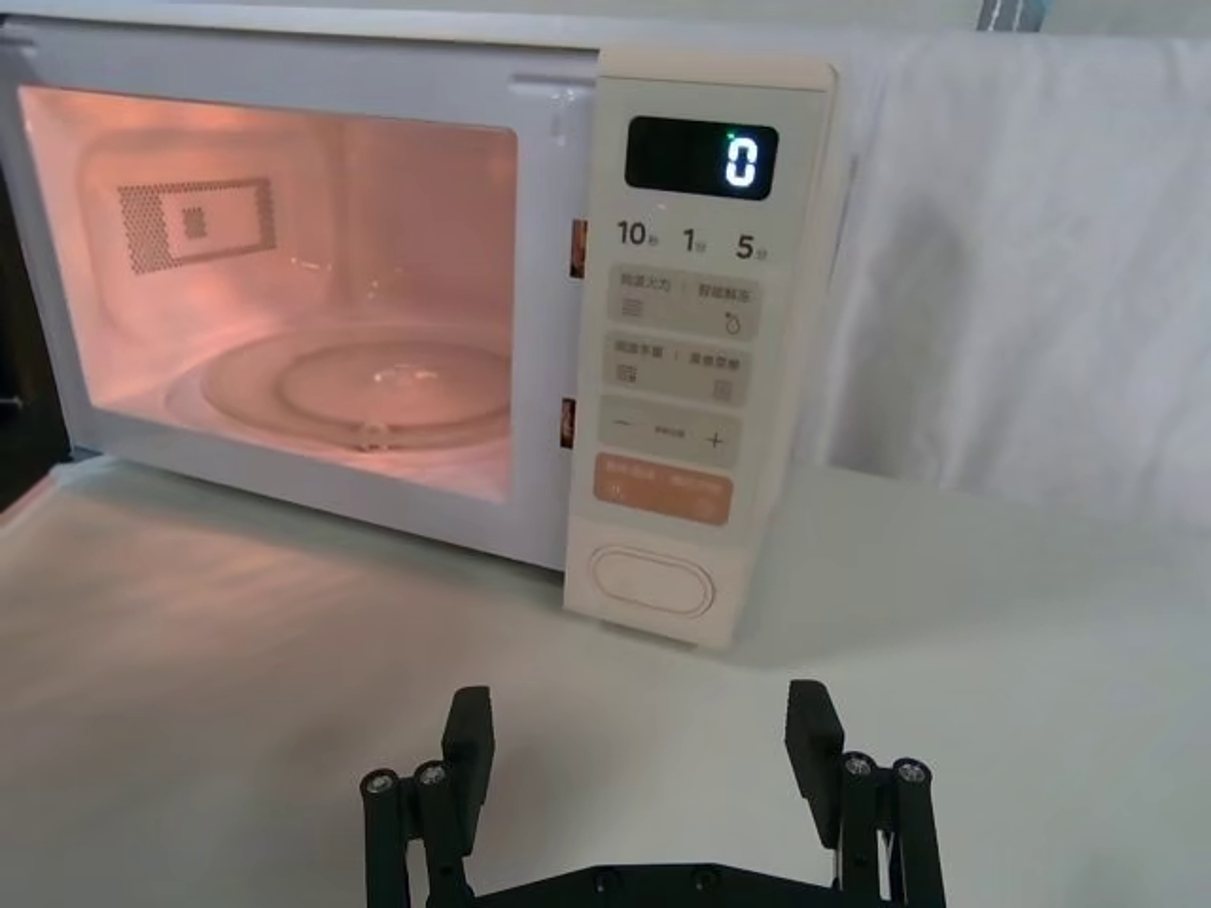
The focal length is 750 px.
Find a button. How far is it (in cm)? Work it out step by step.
Pixel: (651, 583)
Endpoints: (591, 564), (715, 598)
Size in pixels = √((715 - 591)² + (598 - 564)²) = 129 px
True size ≈ 5.7 cm
Distance from the camera = focal length · true size / size in pixels = 750 · 5.7 / 129 = 33.1 cm
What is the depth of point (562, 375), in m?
0.31
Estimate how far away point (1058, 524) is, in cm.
50.0
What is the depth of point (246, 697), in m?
0.31
